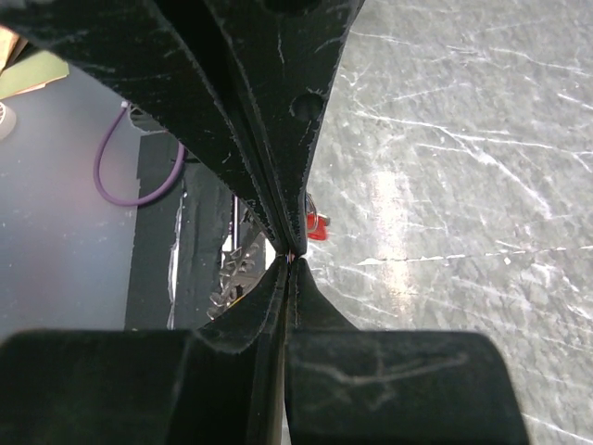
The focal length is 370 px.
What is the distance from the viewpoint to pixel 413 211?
16.02 inches

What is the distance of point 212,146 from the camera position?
0.091 m

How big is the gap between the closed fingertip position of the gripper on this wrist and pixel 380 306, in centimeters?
24.9

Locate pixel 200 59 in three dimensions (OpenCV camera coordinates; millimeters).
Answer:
(-18, -29, 65)

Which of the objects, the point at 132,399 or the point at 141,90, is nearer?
the point at 132,399

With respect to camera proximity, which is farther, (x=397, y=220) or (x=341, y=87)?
(x=341, y=87)

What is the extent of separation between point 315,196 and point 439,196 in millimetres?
141

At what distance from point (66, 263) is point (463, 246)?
0.454 meters

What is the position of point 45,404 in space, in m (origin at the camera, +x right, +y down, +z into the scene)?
(-0.022, 0.015, 0.030)

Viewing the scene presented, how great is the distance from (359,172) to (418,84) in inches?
5.92

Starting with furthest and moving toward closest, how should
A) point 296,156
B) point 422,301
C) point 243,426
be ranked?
point 422,301 → point 296,156 → point 243,426

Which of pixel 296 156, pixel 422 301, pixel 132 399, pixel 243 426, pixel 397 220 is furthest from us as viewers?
pixel 397 220

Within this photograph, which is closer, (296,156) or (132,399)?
(132,399)

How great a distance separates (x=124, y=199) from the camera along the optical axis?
45.1 cm

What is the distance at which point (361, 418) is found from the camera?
0.096ft

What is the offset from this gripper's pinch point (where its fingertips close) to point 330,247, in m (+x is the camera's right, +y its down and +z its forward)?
(0.035, 0.010, 0.253)

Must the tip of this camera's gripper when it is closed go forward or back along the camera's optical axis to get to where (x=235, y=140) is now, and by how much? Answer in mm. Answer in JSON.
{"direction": "back", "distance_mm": 59}

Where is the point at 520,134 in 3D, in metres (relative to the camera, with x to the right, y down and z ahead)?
(0.256, -0.101, 0.427)

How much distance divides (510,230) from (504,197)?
0.129ft

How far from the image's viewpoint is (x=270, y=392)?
6.4 centimetres

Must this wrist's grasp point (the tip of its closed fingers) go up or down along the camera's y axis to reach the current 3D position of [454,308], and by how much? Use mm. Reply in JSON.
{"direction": "down", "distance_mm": 69}

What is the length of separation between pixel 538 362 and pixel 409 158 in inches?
9.66

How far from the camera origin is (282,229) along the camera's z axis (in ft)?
0.431

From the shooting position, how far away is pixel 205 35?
0.206ft

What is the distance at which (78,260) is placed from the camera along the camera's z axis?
428mm

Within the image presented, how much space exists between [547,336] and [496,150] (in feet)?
0.684

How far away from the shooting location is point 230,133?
0.088m
